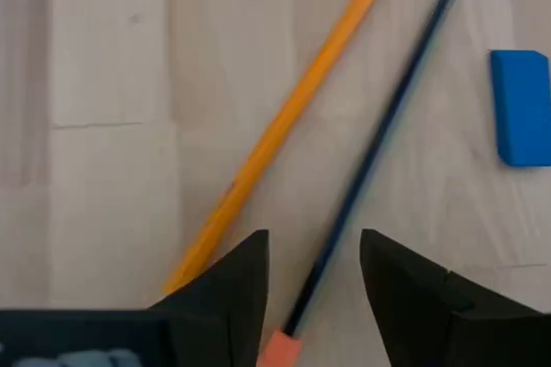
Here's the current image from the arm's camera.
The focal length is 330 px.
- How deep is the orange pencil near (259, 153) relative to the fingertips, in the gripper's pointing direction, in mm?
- 25 mm
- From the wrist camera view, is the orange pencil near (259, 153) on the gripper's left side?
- yes
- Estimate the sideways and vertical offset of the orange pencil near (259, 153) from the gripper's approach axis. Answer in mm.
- 19 mm to the left, 23 mm up
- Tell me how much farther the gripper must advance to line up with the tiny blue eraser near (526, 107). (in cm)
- 3.7 cm
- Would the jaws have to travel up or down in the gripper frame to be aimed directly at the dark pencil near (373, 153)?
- up
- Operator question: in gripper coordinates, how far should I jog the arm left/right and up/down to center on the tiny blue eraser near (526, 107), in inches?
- 3.4 in to the right, 1.5 in up
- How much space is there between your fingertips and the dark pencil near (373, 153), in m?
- 0.045 m
